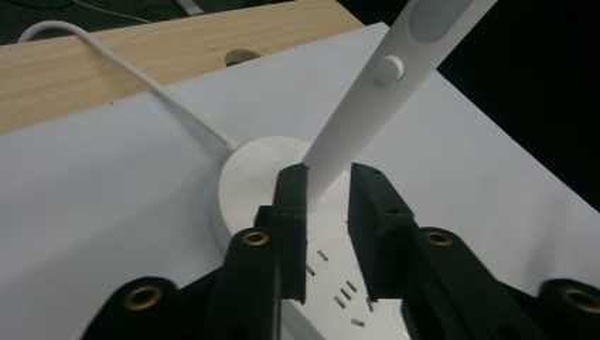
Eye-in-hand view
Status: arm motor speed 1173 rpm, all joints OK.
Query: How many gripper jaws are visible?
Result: There are two gripper jaws.
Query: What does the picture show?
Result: A dark two-jawed gripper reaches toward a white device with a rounded base, socket slots, a slanted stem and a cable, on a white surface.
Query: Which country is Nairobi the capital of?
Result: Kenya.
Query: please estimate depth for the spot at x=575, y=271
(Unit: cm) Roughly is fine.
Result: 32
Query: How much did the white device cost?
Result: Can't tell from the photo.
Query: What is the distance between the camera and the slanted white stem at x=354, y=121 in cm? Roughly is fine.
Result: 13
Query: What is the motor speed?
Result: The motor speed is 1173 rpm.
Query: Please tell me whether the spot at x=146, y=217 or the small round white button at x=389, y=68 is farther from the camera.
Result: spot at x=146, y=217
